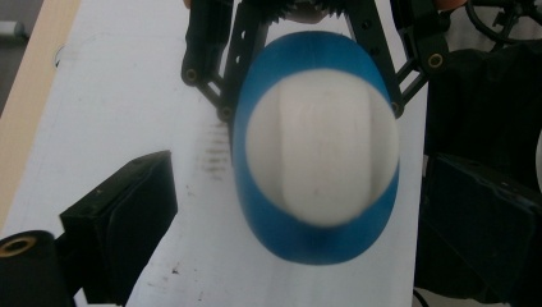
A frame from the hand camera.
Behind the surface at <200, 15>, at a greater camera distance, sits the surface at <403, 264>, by 17.8 cm.
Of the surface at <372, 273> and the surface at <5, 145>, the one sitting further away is the surface at <5, 145>.
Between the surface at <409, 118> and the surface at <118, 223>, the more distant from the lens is the surface at <409, 118>.
